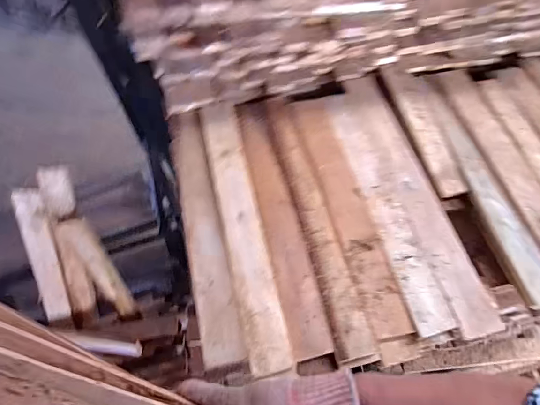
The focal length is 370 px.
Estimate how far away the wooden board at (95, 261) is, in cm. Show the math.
Endpoints: (76, 216), (122, 316)
Real span ≈ 29.2 cm
Apparent span = √((122 − 76)² + (316 − 216)²) = 110 px
Depth = focal length × real span / apparent span = 370 × 29.2 / 110 = 98.2 cm
